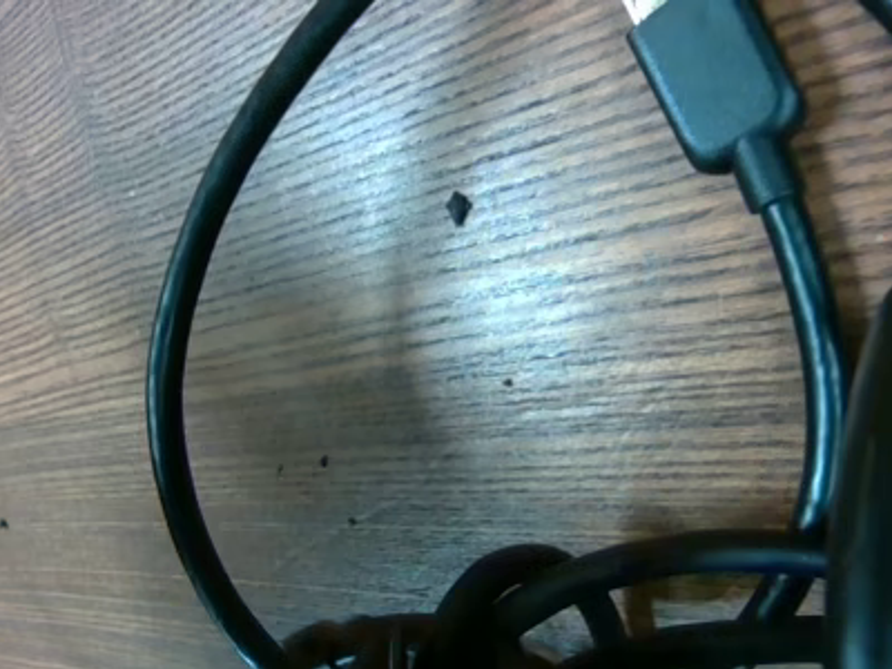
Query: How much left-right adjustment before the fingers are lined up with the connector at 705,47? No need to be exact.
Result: Right 3 centimetres.
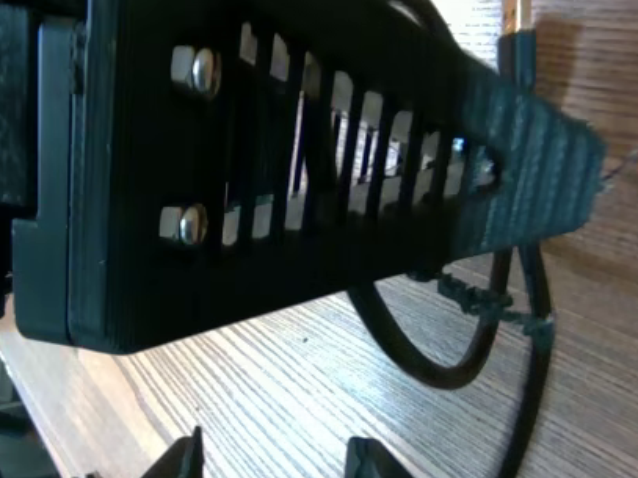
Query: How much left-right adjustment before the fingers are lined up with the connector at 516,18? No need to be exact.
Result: Right 8 centimetres.
